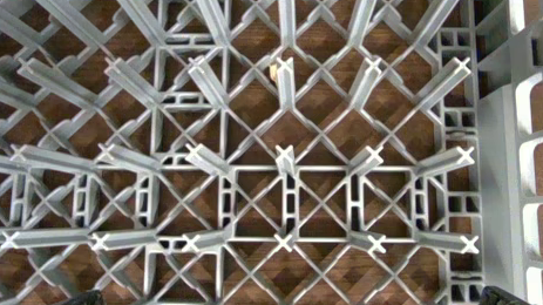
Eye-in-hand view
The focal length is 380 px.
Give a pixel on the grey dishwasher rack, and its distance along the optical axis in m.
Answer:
(x=284, y=187), 0.297 m
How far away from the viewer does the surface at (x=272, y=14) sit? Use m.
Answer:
0.328 m
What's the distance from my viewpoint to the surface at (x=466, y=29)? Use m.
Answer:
0.305 m
